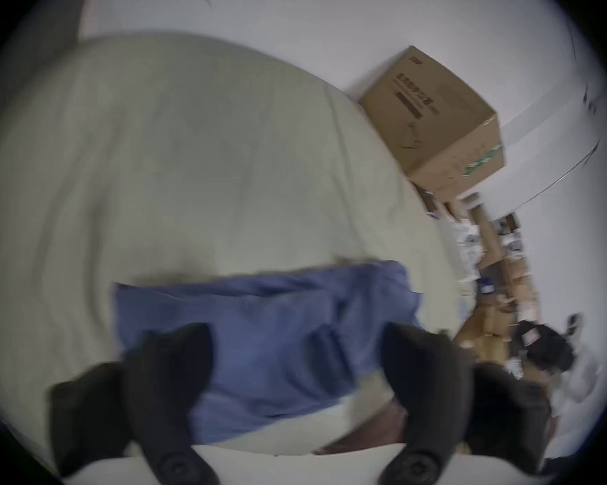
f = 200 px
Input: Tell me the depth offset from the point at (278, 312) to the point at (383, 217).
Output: The point at (383, 217) is 24.0cm farther back.
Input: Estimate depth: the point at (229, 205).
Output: Approximately 22.6cm.
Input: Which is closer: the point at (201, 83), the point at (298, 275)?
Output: It looks like the point at (298, 275) is nearer.
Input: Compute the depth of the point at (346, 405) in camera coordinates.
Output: The point at (346, 405) sits about 20.8cm away.
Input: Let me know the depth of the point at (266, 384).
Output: Its depth is about 16.8cm.
